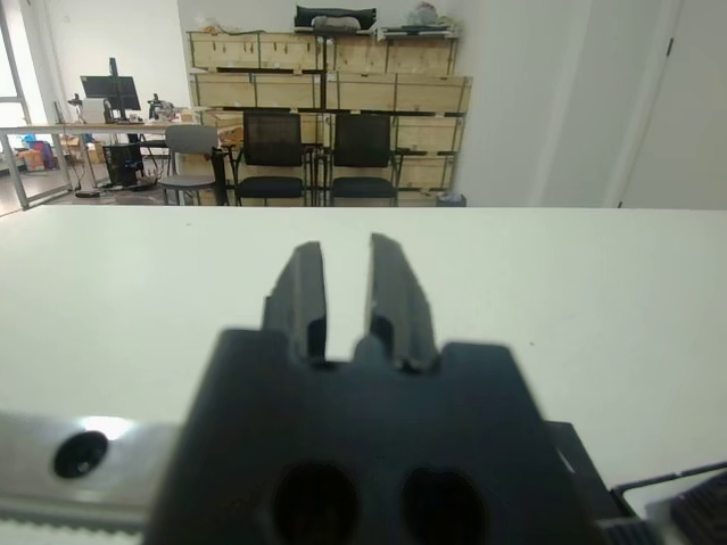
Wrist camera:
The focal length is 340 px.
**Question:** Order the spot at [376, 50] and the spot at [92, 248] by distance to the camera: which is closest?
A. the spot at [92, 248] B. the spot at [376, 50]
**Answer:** A

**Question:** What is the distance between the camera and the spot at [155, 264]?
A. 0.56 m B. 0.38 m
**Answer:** B

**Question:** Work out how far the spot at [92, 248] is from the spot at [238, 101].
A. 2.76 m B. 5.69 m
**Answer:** A

